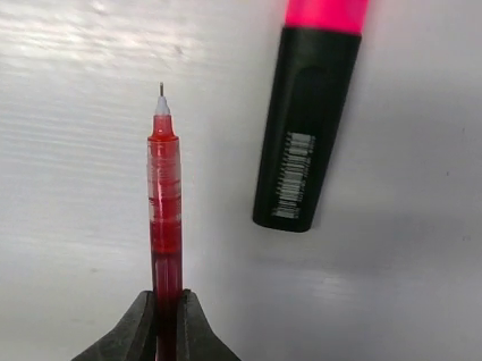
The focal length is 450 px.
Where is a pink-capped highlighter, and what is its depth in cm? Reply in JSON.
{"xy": [328, 6], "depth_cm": 14.5}
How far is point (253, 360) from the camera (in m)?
0.208
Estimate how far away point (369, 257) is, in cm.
18.5
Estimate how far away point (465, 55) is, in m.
0.156
